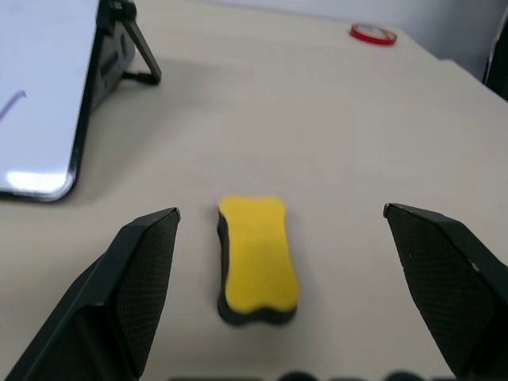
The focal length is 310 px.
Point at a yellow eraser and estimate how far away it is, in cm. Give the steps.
Pixel: (259, 285)
Edges: (221, 260), (290, 260)
Span in pixels = 290 - 221 = 69 px
Actual span ≈ 3.5 cm
Distance = focal length × actual span / span in pixels = 310 × 3.5 / 69 = 15.7 cm
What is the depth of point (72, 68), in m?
0.200
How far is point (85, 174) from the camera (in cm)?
20.5
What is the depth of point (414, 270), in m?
0.086
